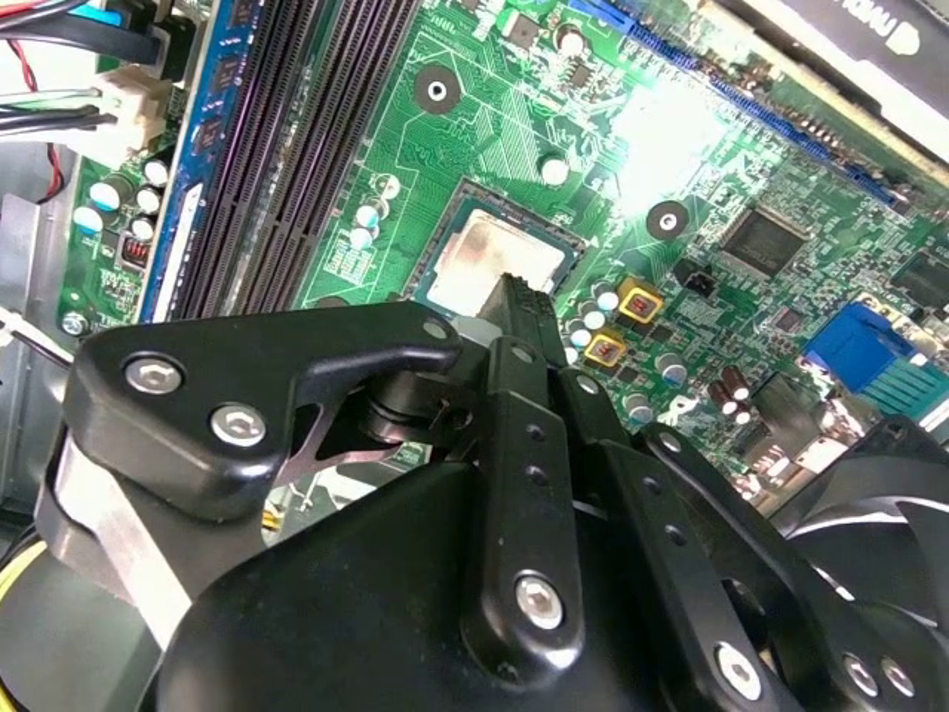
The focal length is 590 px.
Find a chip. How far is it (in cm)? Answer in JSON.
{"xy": [765, 245], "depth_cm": 17.4}
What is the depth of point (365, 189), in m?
0.168
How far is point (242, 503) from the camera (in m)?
0.070
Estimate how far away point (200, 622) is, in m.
0.053
